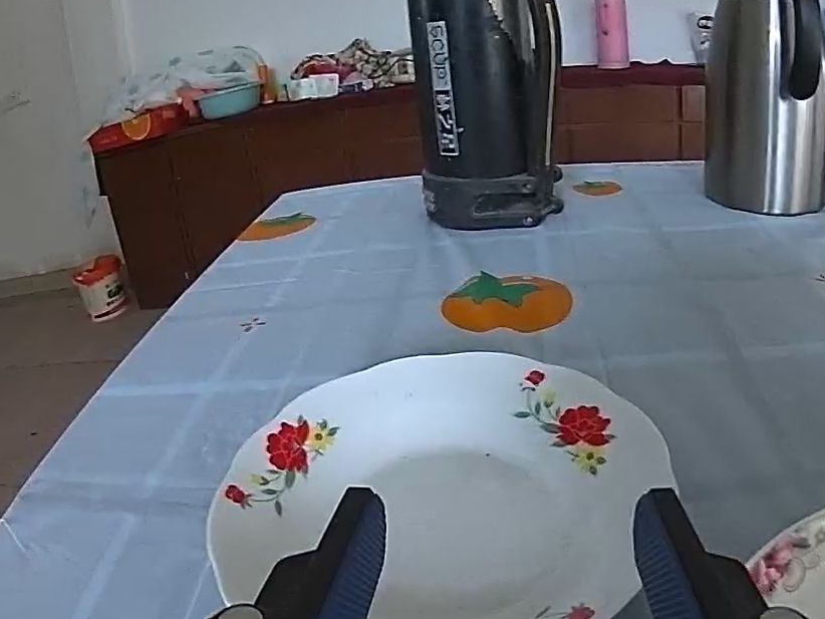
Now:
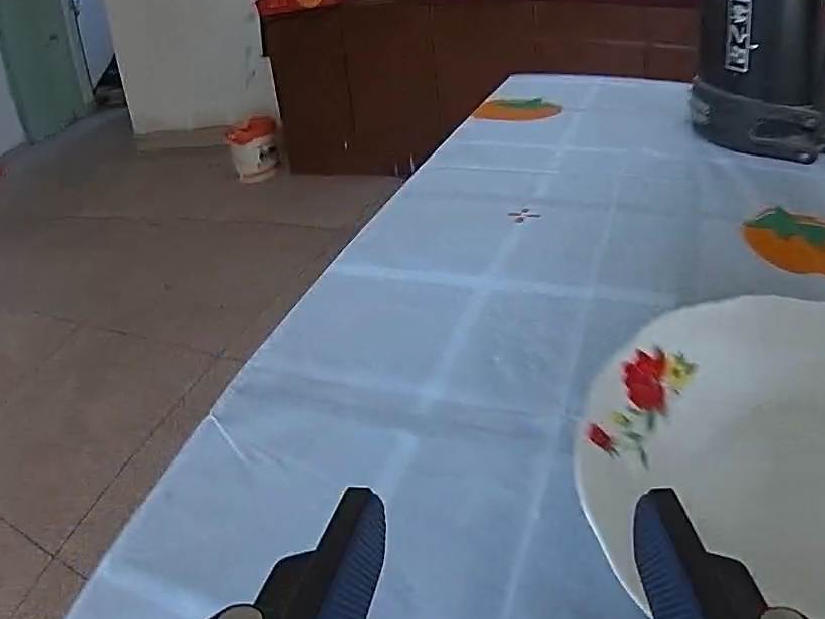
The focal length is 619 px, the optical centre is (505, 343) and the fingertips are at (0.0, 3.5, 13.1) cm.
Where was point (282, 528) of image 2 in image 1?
[44, 598]
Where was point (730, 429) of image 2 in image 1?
[370, 476]
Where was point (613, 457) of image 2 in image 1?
[247, 510]
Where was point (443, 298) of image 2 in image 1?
[174, 405]
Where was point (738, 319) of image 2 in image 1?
[383, 382]
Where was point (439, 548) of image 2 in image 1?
[139, 600]
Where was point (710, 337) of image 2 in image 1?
[354, 401]
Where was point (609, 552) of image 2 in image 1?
[224, 586]
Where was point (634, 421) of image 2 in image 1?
[273, 480]
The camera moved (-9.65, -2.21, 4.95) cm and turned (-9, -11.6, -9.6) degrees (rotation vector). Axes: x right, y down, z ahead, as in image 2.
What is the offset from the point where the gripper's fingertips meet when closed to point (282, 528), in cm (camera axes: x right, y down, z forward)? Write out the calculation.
Same point in image 1: (44, 598)
Lens distortion: too large to triangulate
Depth ≈ 20.8 cm
Right of the camera ≈ -8.1 cm
Down from the camera ≈ 6.7 cm
Offset = (right, down, depth) − fingertips = (-8.1, 6.7, 20.8) − (0.0, 3.5, 13.1) = (-8.1, 3.2, 7.7) cm
If I closed now, would that point be between the fingertips? no
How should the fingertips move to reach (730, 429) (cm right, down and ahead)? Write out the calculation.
Same point in image 1: (370, 476)
Lens distortion: too large to triangulate
Depth ≈ 23.3 cm
Right of the camera ≈ 8.9 cm
Down from the camera ≈ 3.4 cm
Offset = (right, down, depth) − fingertips = (8.9, 3.4, 23.3) − (0.0, 3.5, 13.1) = (8.9, -0.1, 10.2) cm
If I closed now, would that point be between the fingertips? no
